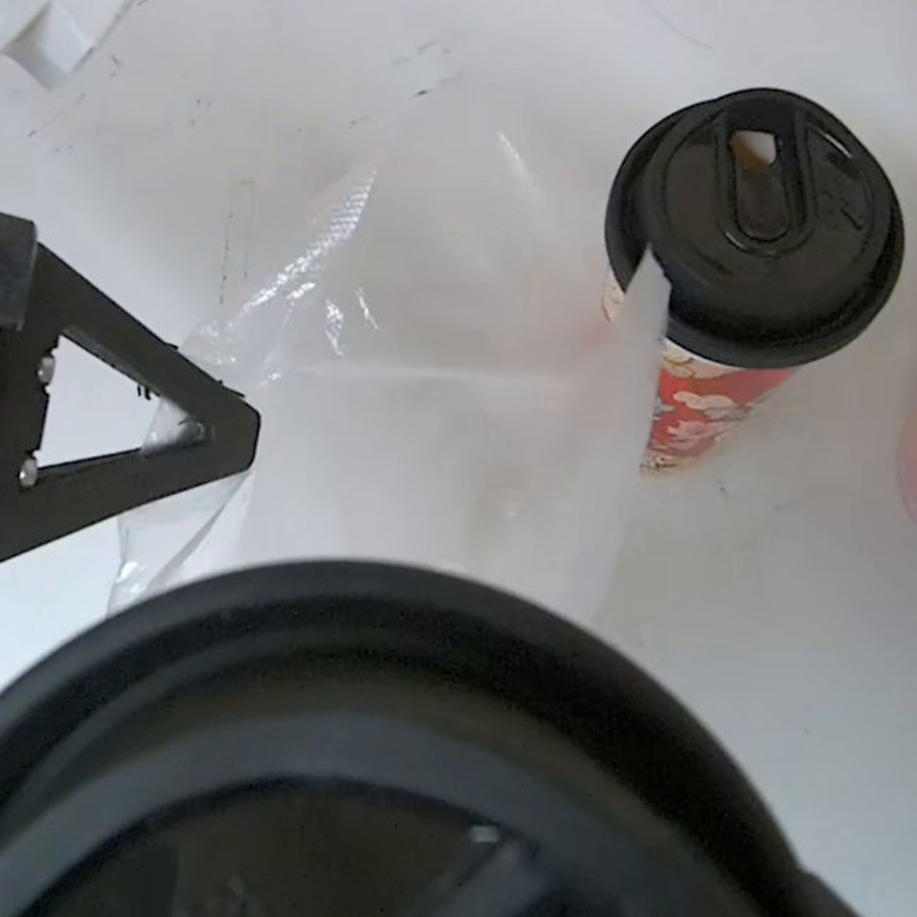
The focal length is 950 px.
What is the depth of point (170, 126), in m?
0.55
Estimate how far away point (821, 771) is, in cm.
39.4
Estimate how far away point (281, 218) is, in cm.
51.6
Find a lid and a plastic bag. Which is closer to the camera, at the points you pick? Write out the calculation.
Lid: pixel (754, 192), depth: about 29.5 cm
Plastic bag: pixel (442, 376), depth: about 47.4 cm
Compare the depths: 29.5 < 47.4
Closer: lid
